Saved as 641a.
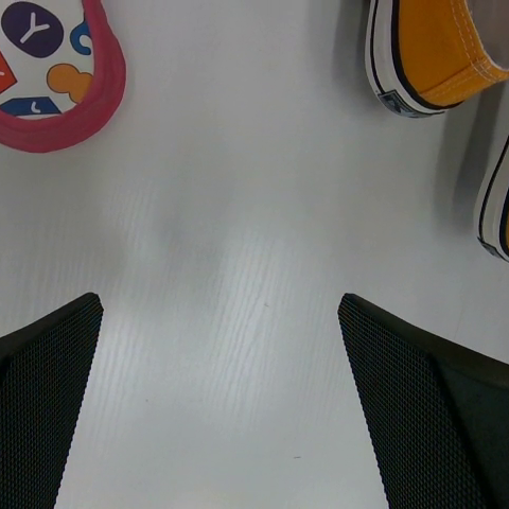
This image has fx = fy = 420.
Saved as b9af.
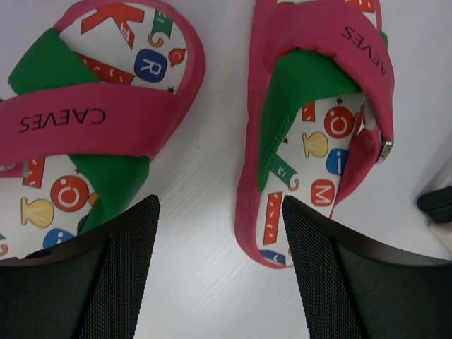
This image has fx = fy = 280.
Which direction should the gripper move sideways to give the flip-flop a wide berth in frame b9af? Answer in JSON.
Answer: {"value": "left"}
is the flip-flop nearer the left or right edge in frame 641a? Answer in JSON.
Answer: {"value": "left"}
